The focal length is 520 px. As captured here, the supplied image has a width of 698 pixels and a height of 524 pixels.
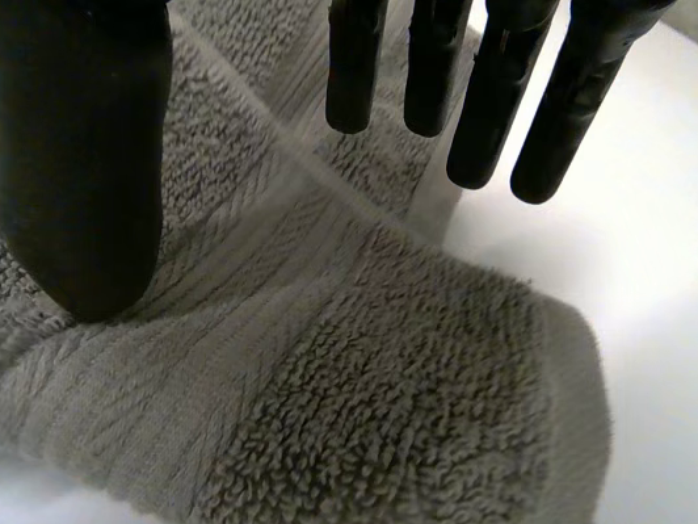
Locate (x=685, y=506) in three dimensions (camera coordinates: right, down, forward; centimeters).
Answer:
(14.2, 10.3, 21.6)

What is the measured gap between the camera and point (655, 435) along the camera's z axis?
231mm

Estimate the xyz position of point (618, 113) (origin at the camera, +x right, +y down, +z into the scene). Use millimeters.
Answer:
(184, -102, 351)

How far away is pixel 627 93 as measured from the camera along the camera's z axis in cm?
36.9

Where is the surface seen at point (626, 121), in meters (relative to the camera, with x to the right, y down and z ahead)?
(0.188, -0.095, 0.347)

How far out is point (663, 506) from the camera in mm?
215

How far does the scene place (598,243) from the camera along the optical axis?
0.936ft

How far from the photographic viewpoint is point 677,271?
0.28 meters

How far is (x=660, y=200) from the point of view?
12.22 inches

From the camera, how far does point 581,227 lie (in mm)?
289

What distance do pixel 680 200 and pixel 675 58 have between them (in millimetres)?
182

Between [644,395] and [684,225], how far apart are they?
4.73 inches

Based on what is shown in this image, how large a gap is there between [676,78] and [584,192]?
0.18 m

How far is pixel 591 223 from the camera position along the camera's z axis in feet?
0.96

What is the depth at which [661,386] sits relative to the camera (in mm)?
245
